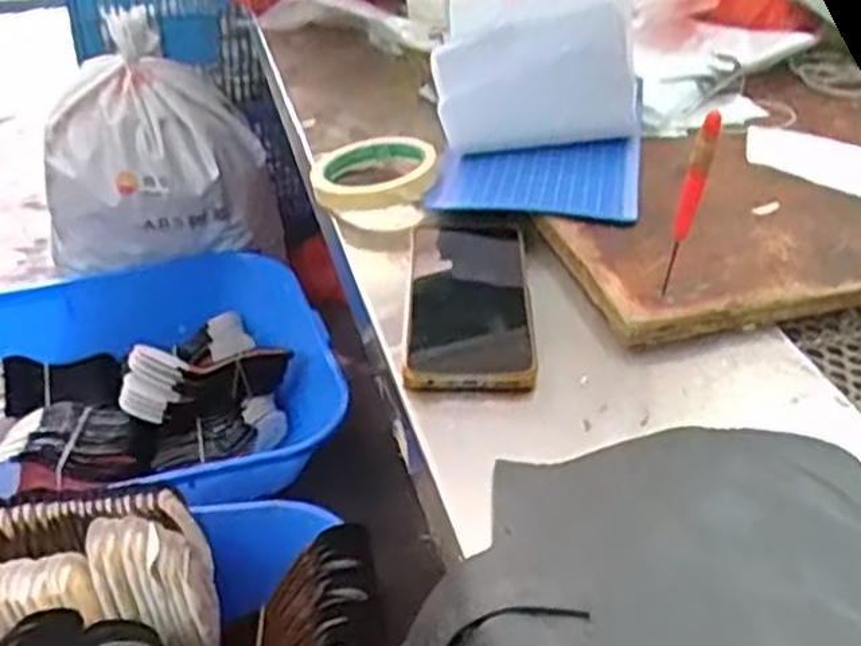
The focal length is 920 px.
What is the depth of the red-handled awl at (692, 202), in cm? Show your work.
Edges: (715, 109), (662, 295)
Physical span ≈ 10.9 cm
Apparent span = √((715 − 662)² + (295 − 109)²) = 193 px
Distance = focal length × physical span ÷ apparent span = 920 × 10.9 ÷ 193 = 52.0 cm
